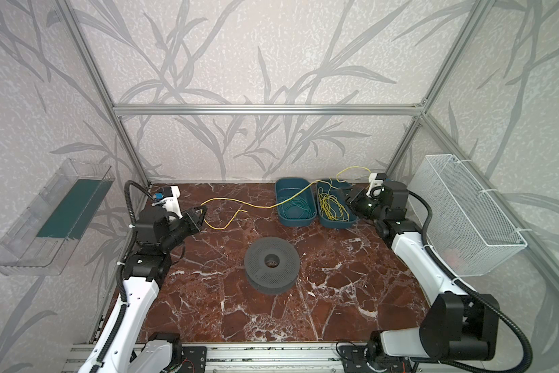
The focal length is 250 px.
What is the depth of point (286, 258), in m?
0.90
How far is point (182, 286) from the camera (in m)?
0.90
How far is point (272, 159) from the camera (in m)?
1.19
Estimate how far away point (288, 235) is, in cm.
104.6
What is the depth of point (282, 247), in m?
0.93
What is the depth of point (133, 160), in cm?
112.6
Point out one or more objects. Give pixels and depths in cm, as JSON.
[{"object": "dark grey foam spool", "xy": [276, 270], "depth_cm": 87.3}, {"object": "aluminium frame", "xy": [138, 163], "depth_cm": 115.7}]
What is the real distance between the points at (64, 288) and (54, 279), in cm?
5.0
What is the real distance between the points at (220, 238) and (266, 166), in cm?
42.3
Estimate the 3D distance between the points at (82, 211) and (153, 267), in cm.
28.6
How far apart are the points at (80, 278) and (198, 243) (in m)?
0.41
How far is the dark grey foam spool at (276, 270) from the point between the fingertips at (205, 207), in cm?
34.1
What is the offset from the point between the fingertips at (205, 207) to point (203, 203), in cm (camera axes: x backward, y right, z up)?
0.4, -0.4, 1.1
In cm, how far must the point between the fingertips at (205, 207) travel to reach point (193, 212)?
9.2
